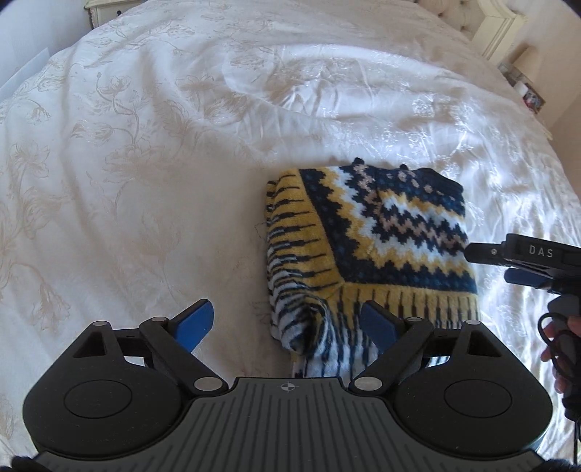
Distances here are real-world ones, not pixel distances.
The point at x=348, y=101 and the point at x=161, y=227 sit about 0.297 meters from each other.
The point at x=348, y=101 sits 0.340 meters from the camera.
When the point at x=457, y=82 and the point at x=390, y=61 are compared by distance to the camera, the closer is the point at x=390, y=61.
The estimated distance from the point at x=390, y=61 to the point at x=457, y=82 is 0.265 meters.
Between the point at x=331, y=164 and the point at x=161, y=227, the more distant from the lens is the point at x=331, y=164.
